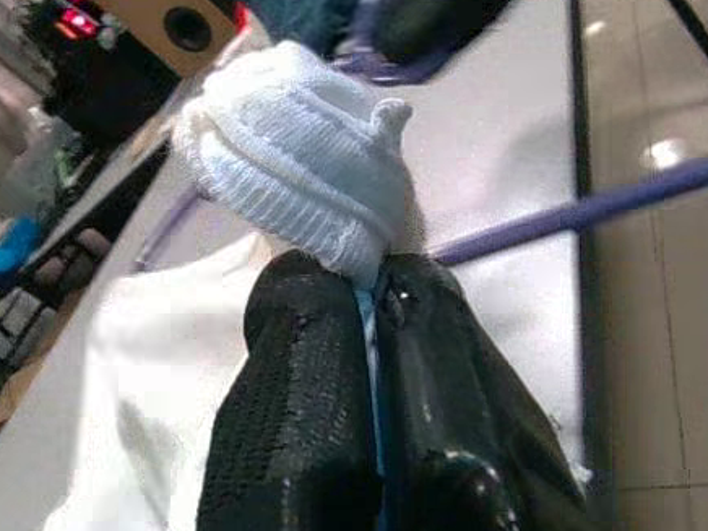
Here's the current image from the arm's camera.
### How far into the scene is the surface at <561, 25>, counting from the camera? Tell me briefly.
In this image, the depth of the surface at <561, 25> is roughly 36.4cm.

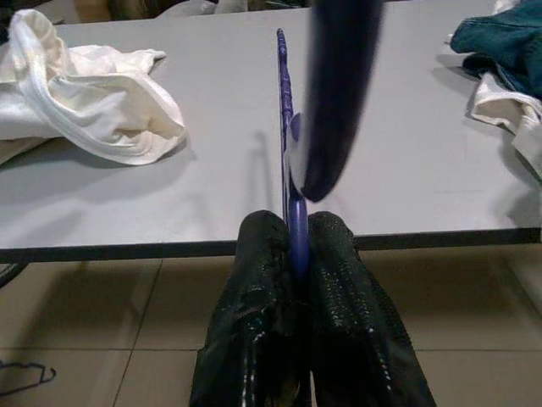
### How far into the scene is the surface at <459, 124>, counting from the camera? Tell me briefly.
In this image, the depth of the surface at <459, 124> is roughly 32.2cm.

